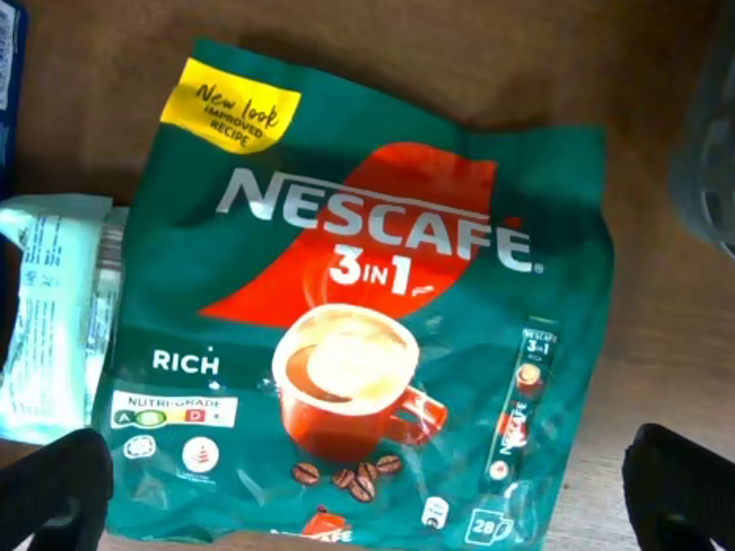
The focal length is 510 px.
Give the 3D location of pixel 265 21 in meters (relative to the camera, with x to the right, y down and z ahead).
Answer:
(-0.050, -0.123, 0.248)

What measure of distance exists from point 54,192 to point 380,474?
0.208 metres

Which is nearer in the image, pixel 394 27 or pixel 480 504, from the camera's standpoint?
pixel 480 504

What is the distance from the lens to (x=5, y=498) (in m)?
0.069

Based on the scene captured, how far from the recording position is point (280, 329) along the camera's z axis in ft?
0.651

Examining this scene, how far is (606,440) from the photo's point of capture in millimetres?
285

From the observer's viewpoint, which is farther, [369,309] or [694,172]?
[694,172]

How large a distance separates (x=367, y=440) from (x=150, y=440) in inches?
3.52

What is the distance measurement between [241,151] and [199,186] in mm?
27

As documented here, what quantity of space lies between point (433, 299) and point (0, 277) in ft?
0.701

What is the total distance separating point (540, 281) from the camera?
20.3 cm

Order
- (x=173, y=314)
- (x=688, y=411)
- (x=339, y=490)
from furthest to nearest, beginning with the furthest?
(x=688, y=411), (x=339, y=490), (x=173, y=314)

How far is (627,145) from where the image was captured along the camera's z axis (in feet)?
0.856

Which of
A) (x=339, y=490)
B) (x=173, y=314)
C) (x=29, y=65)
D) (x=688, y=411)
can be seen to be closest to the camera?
(x=173, y=314)

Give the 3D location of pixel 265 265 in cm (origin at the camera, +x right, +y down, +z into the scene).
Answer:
(-3.9, -0.4, 19.7)

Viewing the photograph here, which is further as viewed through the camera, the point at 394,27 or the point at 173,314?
the point at 394,27

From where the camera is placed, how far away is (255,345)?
7.85 inches

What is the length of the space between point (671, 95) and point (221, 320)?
247mm

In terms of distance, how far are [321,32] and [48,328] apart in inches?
7.31

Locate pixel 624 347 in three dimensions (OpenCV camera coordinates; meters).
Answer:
(0.141, 0.040, 0.277)

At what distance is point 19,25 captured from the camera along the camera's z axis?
0.235 meters

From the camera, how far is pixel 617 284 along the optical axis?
0.272 metres

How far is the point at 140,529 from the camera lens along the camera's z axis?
0.235 metres
